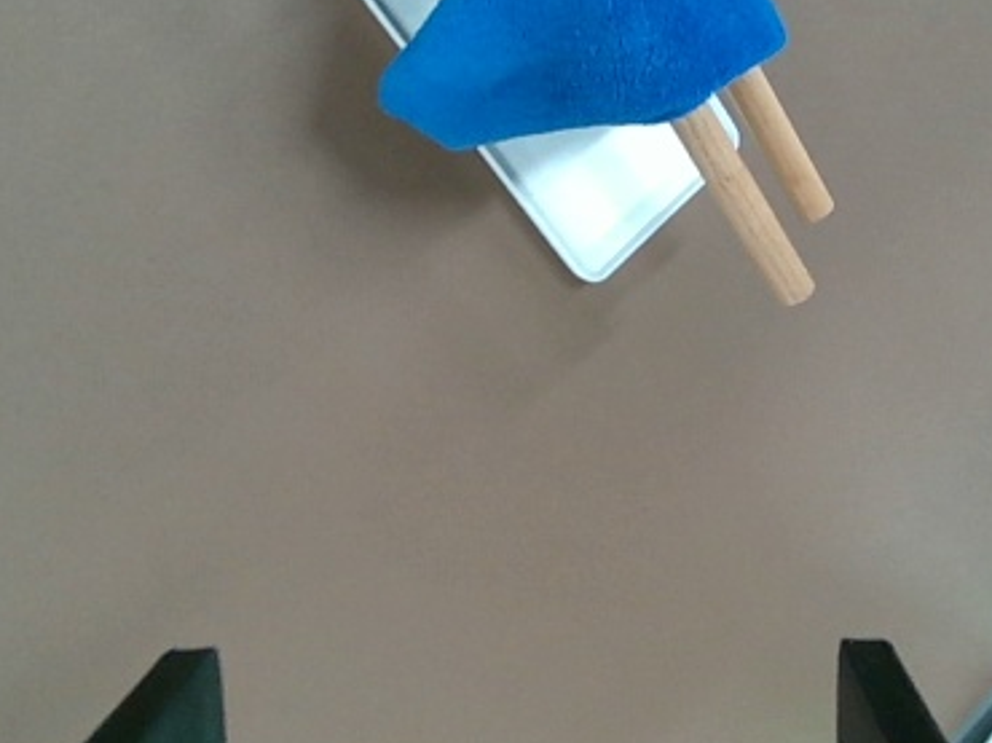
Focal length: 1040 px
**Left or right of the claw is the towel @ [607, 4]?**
right

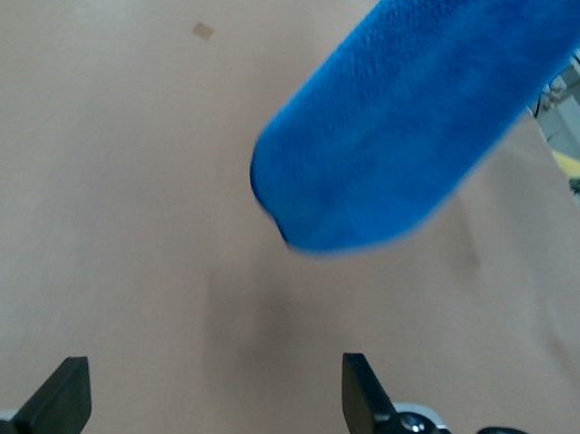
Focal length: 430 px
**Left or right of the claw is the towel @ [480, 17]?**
right

